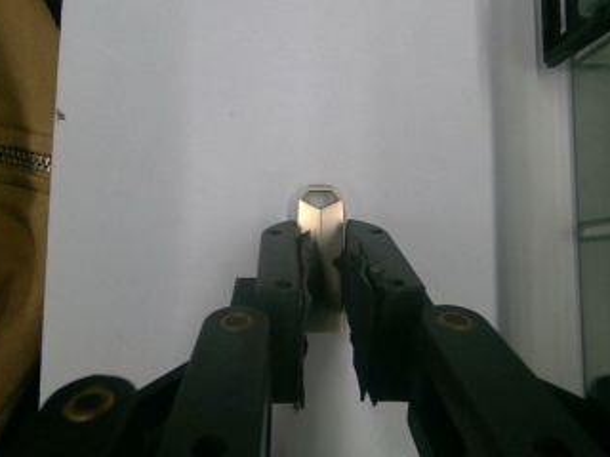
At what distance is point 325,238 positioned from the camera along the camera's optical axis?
0.310ft

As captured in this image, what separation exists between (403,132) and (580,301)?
0.215 ft

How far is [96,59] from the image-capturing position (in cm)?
11.2

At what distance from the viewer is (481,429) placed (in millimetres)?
49

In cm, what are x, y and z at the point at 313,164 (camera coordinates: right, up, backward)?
(0.2, 1.7, -11.4)

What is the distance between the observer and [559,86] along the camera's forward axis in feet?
0.39

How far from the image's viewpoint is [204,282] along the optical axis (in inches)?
4.30

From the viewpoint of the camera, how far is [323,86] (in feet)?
0.38

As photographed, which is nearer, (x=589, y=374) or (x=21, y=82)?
(x=589, y=374)

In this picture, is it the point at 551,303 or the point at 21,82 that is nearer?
the point at 551,303

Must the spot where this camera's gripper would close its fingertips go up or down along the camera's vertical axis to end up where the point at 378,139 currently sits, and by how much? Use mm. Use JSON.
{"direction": "up", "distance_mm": 31}

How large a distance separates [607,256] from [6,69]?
0.20m

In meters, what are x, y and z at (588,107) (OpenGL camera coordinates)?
(0.073, 0.031, -0.110)

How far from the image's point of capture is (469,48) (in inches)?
4.70

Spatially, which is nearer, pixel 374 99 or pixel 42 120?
pixel 374 99

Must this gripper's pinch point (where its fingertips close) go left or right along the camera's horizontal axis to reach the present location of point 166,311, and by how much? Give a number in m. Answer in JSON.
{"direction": "left", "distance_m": 0.040}

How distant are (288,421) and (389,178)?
0.07m

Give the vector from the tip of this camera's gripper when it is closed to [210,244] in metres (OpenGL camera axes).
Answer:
(-0.029, 0.002, 0.003)

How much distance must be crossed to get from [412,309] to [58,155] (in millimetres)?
99

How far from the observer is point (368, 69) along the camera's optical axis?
0.12 m

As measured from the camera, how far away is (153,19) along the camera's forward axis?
0.374 feet

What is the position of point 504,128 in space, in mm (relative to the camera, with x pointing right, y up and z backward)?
(55, 28, -118)

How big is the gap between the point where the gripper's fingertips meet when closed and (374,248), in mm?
32

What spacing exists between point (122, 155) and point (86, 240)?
0.082 ft

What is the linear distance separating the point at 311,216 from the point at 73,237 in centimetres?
6.4
